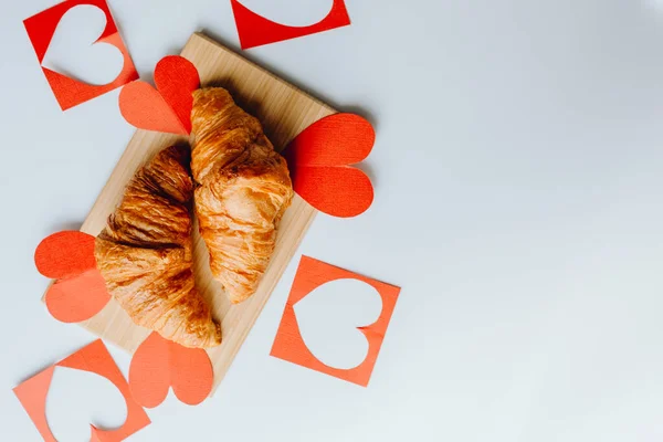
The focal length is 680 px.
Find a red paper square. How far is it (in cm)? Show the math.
Position in the image: (293, 334)
Edge pixels: (288, 296), (379, 351)
Apparent size = √((379 - 288)² + (351 - 296)²) = 106 px
Physical size ≈ 8.3 cm
Depth = focal length × physical size / apparent size = 680 × 8.3 / 106 = 53.2 cm
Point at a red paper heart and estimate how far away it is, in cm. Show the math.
Position in the image: (333, 165)
Edge pixels: (332, 115), (334, 216)
Apparent size = √((334 - 332)² + (216 - 115)²) = 101 px
Physical size ≈ 7.6 cm
Depth = focal length × physical size / apparent size = 680 × 7.6 / 101 = 51.2 cm
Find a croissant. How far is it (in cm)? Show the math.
Position in the image: (235, 191)
Edge pixels: (220, 87), (249, 295)
Apparent size = √((249 - 220)² + (295 - 87)²) = 210 px
Physical size ≈ 14.7 cm
Depth = focal length × physical size / apparent size = 680 × 14.7 / 210 = 47.6 cm
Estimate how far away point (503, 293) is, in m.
0.531
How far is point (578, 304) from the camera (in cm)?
53.0
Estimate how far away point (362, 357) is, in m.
0.538
